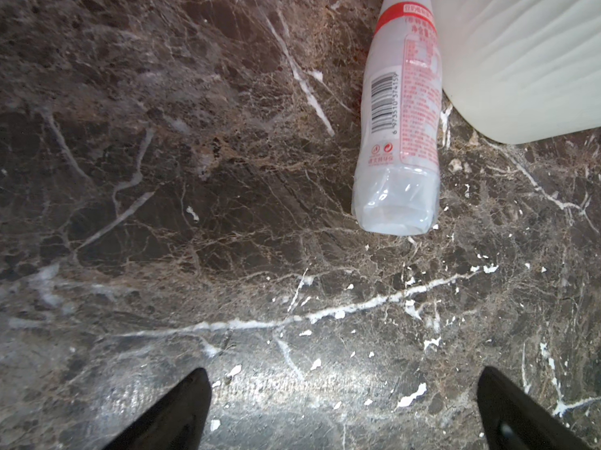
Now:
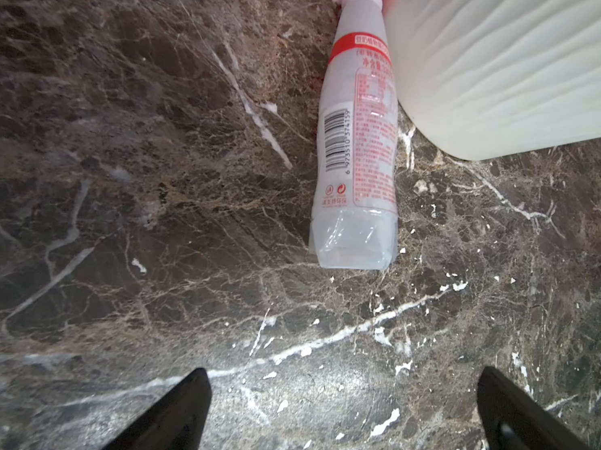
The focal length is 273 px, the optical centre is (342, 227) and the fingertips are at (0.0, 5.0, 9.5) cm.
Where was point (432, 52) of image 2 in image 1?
[478, 24]
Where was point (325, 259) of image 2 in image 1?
[369, 217]
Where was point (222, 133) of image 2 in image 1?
[271, 96]
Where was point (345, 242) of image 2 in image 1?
[390, 199]
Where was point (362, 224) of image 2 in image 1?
[408, 181]
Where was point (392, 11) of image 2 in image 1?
out of view
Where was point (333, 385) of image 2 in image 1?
[363, 351]
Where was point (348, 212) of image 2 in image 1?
[395, 170]
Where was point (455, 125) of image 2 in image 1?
[496, 101]
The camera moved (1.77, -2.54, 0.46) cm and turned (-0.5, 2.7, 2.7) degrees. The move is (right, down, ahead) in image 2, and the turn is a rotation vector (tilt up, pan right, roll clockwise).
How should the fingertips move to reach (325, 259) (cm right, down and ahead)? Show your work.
In image 1: (369, 217)
Lens distortion: small
Without the rotation = (369, 217) rotated by (0.5, -2.7, -2.7) degrees = (356, 214)
Parallax in y = 214 - 259 = -45 px
Pixels from centre = 214 - 227 = -13 px
Depth = (focal length · move down - pixels from centre · move ahead) / parallax = (273 · (-2.54) - (-13) · 0.46) / (-45) = (-693.42 - (-5.98)) / (-45) = -687.44 / (-45) = 15.3 cm
Right of the camera = (x - centre x) · depth / focal length = (325 - 342) · 15.3 / 273 = -1.0 cm
Down from the camera = (y - centre y) · depth / focal length = (259 - 227) · 15.3 / 273 = 1.8 cm
Offset = (right, down, depth) - fingertips = (-1.0, 1.8, 15.3) - (0.0, 5.0, 9.5) = (-1.0, -3.2, 5.8) cm
Would the fingertips close on that exact spot? no
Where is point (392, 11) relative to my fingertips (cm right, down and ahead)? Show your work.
In image 1: out of view, so can't triangulate
Estimated depth ≈ 21.1 cm
Right of the camera ≈ 3.9 cm
Down from the camera ≈ -15.7 cm
Offset = (right, down, depth) - fingertips = (3.9, -15.7, 21.1) - (0.0, 5.0, 9.5) = (3.9, -20.7, 11.6) cm
Would the fingertips close on that exact spot? no
